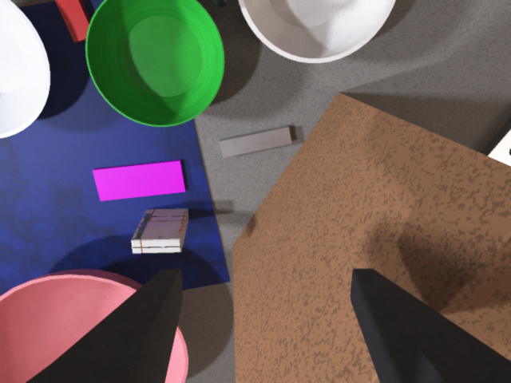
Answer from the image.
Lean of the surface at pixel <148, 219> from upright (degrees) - 0 deg
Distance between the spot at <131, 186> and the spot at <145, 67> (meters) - 0.102 m
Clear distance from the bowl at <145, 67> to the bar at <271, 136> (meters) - 0.037 m
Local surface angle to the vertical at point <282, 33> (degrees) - 46 deg
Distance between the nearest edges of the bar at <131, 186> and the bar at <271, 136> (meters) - 0.037 m
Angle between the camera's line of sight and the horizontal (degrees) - 68 deg
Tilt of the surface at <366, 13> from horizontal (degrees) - 60 deg
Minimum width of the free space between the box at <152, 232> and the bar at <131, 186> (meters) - 0.014 m
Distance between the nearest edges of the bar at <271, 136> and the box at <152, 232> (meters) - 0.060 m
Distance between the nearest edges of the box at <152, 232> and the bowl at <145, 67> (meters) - 0.083 m
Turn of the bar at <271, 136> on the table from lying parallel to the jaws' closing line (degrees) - 11 deg
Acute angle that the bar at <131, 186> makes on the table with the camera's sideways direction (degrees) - 5 deg
